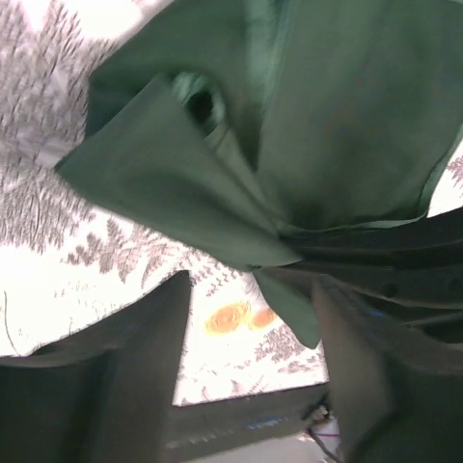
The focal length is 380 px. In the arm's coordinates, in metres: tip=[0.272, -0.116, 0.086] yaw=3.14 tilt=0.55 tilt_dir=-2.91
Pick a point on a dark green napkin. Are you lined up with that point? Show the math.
Dark green napkin: at (250, 122)
Spot straight below the gripper: (209, 224)
Error right in the image ≈ 0.038 m
Error up in the image ≈ 0.029 m
Image right, in the arm's axes = (cos(yaw), sin(yaw)) = (cos(3.14), sin(3.14)) = (-1.000, 0.002)
Image up, in the arm's axes = (-sin(yaw), cos(yaw)) = (-0.002, -1.000)
Move = error right × image right + error up × image up = 0.038 × (-1.000, 0.002) + 0.029 × (-0.002, -1.000) = (-0.038, -0.029) m
Target = tip + move = (0.272, -0.116) + (-0.038, -0.029) = (0.234, -0.145) m
Distance to move = √((-0.038)² + (-0.029)²) = 0.048 m
Lined up (within 0.02 m)? 0.048 ≥ 0.02, so no
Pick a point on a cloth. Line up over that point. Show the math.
Cloth: at (46, 262)
Spot straight below the gripper: (209, 224)
Error right in the image ≈ -0.072 m
Error up in the image ≈ -0.018 m
Image right, in the arm's axes = (cos(yaw), sin(yaw)) = (cos(3.14), sin(3.14)) = (-1.000, 0.002)
Image up, in the arm's axes = (-sin(yaw), cos(yaw)) = (-0.002, -1.000)
Move = error right × image right + error up × image up = -0.072 × (-1.000, 0.002) + (-0.018) × (-0.002, -1.000) = (0.072, 0.018) m
Target = tip + move = (0.272, -0.116) + (0.072, 0.018) = (0.344, -0.098) m
Distance to move = √(0.072² + 0.018²) = 0.074 m
Lined up already (within 0.02 m)? 0.074 ≥ 0.02, so no
